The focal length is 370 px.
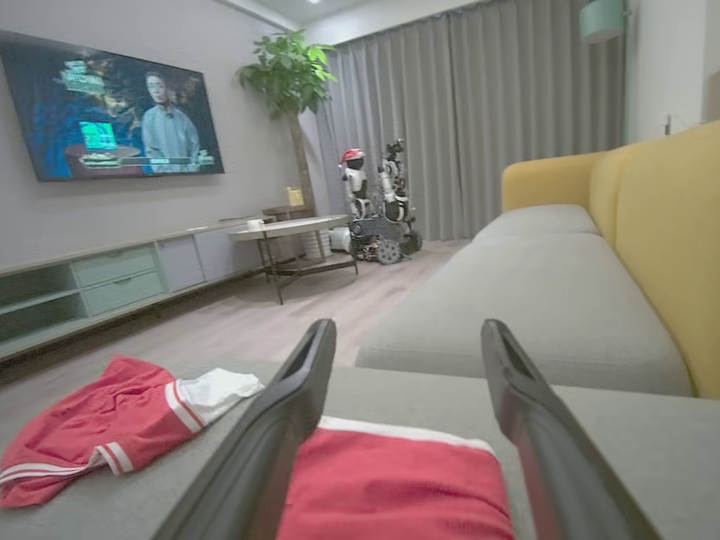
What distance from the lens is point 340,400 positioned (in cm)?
45.0

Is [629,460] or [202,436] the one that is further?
[202,436]

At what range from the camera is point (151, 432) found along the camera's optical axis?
396 mm

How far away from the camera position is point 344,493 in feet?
0.759

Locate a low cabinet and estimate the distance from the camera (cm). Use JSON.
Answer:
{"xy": [73, 277], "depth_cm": 192.4}

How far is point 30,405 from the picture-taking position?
1507mm

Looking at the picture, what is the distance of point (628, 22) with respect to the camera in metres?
2.611

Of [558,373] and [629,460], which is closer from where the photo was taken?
[629,460]

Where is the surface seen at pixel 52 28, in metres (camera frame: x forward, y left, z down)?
(2.148, 1.624, -1.274)

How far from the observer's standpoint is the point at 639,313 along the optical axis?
2.036 feet

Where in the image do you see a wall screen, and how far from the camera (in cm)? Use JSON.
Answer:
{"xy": [111, 112], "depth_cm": 235.6}

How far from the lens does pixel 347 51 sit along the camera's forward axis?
12.877 ft

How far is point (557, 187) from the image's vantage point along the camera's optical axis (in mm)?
2477

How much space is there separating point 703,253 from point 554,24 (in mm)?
3429

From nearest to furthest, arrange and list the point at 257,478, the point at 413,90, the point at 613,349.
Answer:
the point at 257,478
the point at 613,349
the point at 413,90

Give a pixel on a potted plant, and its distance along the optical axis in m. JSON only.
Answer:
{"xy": [289, 76], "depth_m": 3.346}

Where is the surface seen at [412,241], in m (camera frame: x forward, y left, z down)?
(3.270, -0.463, -0.252)

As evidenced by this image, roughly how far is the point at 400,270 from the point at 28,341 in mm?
2087

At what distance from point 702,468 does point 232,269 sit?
8.947ft

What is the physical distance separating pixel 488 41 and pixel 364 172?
5.424 feet
